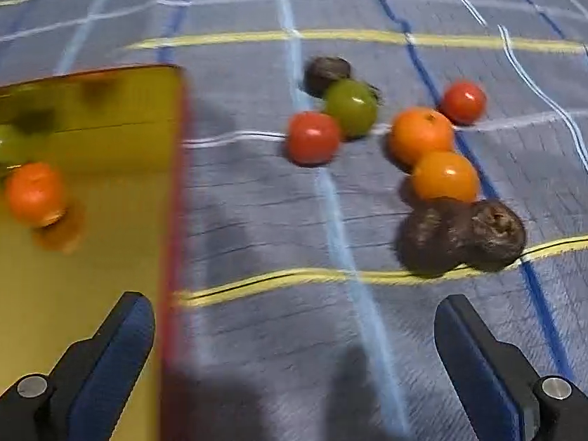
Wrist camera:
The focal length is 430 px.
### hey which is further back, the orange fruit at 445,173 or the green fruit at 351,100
The green fruit

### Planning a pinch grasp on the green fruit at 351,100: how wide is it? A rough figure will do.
About 3 cm

